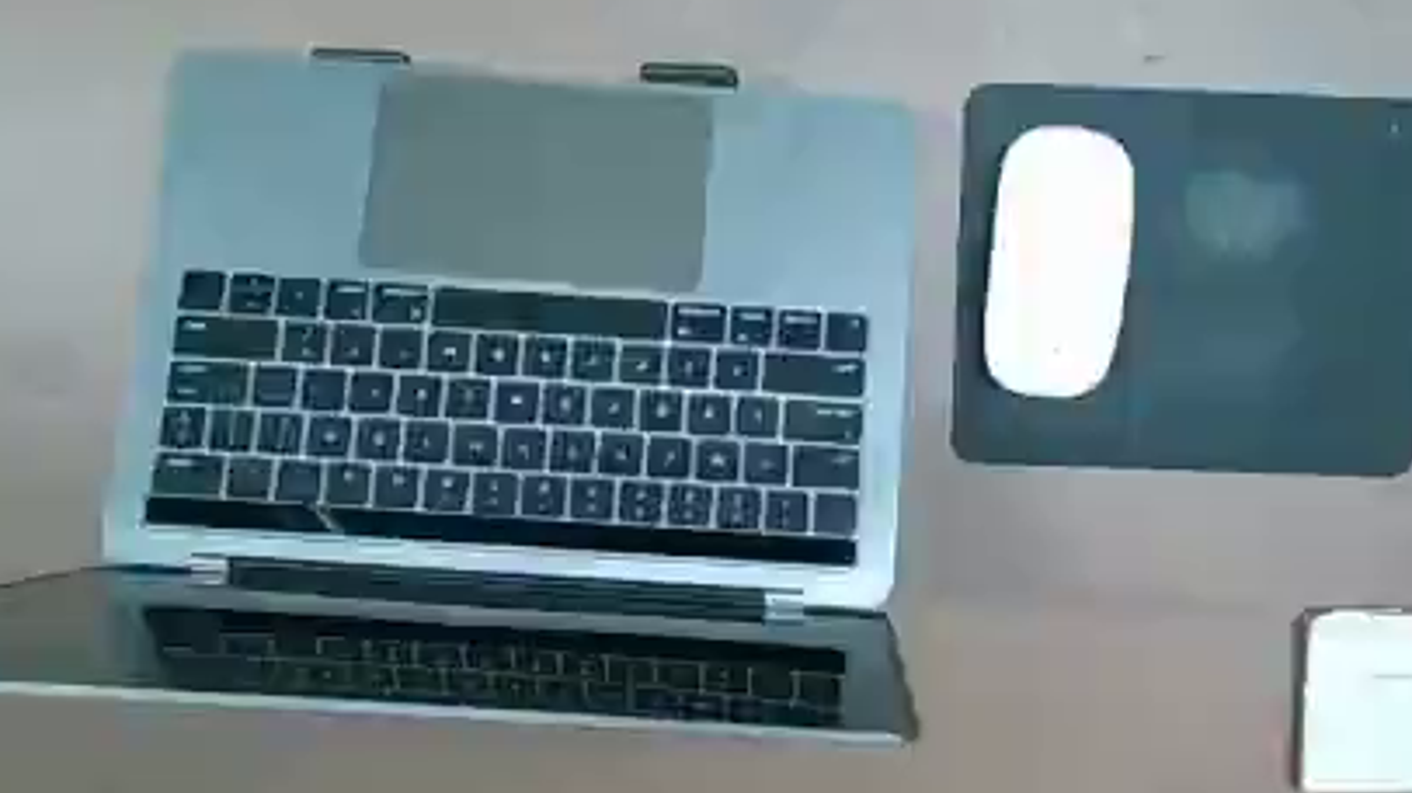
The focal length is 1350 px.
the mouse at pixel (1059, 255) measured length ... 11.4 centimeters
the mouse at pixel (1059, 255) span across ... 5.8 centimeters
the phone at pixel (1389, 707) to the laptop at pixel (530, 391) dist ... 40.0 centimeters
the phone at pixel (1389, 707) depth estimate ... 60.8 centimeters
